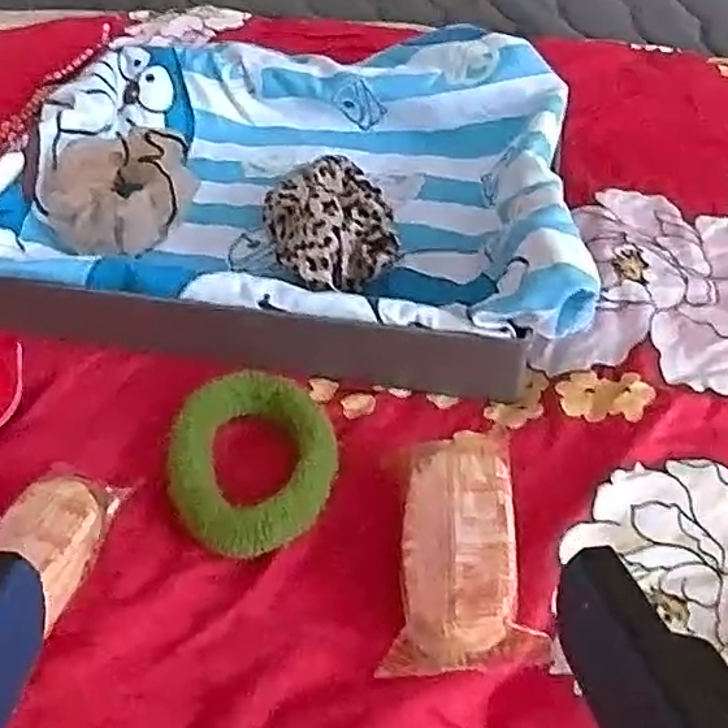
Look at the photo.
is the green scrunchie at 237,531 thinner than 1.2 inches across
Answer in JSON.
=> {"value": false}
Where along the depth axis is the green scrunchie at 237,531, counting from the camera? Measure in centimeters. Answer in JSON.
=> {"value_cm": 28.0}
